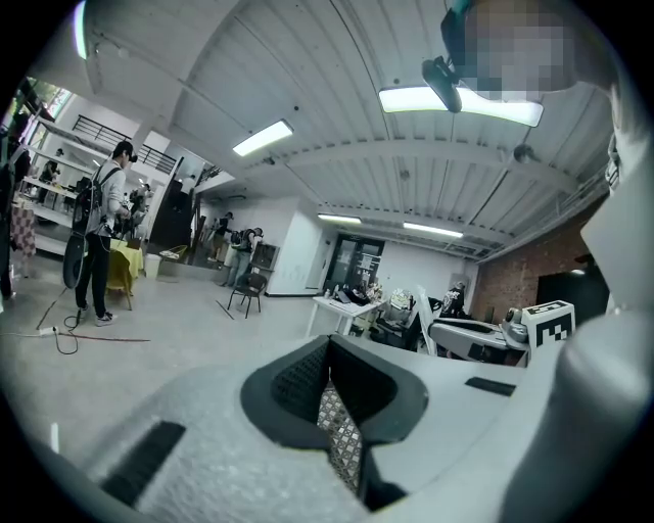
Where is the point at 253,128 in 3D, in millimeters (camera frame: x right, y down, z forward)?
(-1129, -2051, 1816)

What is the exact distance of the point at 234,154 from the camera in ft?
8.550

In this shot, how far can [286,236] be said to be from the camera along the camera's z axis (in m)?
3.860

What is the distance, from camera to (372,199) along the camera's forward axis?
3260 millimetres

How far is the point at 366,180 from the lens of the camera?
8.587 ft

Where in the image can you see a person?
[101, 235]

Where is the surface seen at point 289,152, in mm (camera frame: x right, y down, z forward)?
(-655, -1899, 2351)

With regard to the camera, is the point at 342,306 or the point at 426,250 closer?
the point at 342,306

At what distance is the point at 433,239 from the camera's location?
11.646ft

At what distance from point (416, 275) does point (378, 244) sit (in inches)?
55.57

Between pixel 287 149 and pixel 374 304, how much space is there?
10.470 ft

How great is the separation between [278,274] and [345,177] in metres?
2.796

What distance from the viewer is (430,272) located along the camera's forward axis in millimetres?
3894

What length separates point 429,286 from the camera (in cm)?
384.3

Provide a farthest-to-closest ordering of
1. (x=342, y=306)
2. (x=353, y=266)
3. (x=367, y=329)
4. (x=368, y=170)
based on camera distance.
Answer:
(x=353, y=266) → (x=367, y=329) → (x=368, y=170) → (x=342, y=306)

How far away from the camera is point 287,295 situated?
4.330m

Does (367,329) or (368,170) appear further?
(367,329)

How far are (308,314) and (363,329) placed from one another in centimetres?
136.0
